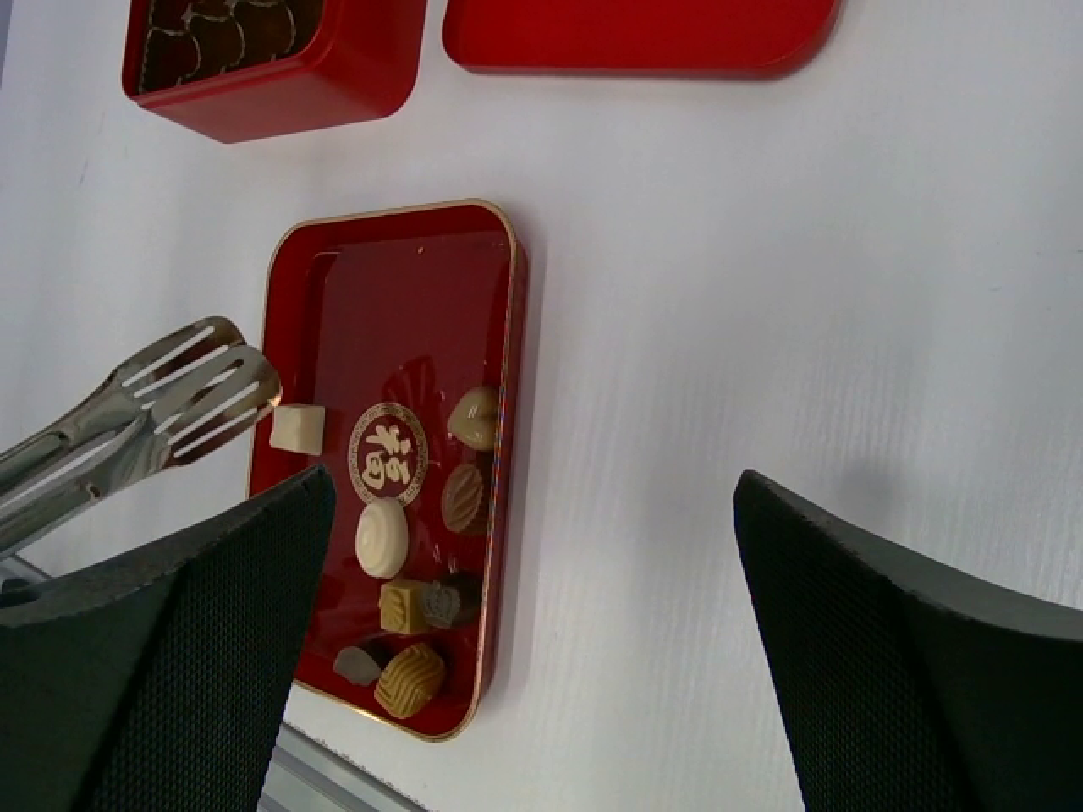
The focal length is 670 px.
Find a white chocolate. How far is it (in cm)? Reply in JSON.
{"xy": [298, 423], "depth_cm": 34.7}
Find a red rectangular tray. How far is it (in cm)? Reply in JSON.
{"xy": [356, 75], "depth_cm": 31.9}
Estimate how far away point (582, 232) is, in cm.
28.4
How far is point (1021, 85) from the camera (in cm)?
20.5
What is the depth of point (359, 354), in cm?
34.8
